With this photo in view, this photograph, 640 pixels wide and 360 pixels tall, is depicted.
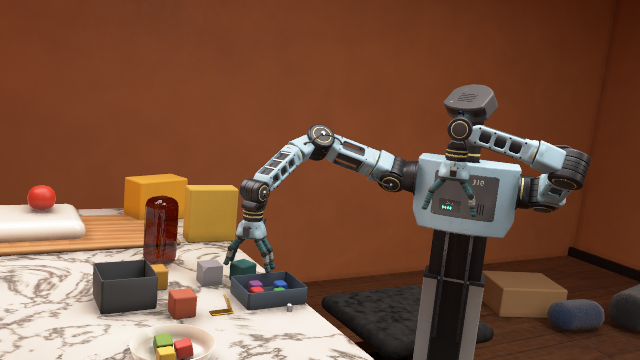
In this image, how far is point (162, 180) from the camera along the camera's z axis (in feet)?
7.620

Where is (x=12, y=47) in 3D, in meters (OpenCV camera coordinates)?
(-1.696, -0.731, 3.248)

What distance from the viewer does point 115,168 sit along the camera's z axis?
3.647 metres

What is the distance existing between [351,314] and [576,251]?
398.9cm

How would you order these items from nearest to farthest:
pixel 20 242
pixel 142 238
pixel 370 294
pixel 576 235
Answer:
pixel 20 242 → pixel 142 238 → pixel 370 294 → pixel 576 235

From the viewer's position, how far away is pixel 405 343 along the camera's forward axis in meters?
2.479

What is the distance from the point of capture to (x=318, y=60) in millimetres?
4175

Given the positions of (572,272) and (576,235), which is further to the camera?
(576,235)

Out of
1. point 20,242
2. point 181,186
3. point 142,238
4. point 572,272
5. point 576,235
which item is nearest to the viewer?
point 20,242

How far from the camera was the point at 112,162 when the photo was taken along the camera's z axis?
3631 millimetres

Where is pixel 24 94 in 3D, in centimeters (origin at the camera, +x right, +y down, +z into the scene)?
(-166.7, -48.2, 332.3)

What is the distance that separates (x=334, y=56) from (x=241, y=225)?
272.4 cm

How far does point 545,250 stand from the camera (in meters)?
5.800

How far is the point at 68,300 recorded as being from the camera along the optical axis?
153.5cm

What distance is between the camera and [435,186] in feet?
5.314

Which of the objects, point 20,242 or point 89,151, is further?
point 89,151

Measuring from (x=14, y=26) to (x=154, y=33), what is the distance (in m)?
0.761

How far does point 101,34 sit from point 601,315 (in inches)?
146.12

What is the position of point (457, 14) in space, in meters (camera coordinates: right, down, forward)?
(1.095, -1.318, 4.690)

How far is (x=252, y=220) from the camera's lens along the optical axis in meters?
1.708

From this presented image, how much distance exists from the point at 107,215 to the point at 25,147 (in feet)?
4.653

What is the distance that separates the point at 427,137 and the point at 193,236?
304.4cm

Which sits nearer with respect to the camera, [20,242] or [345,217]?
[20,242]
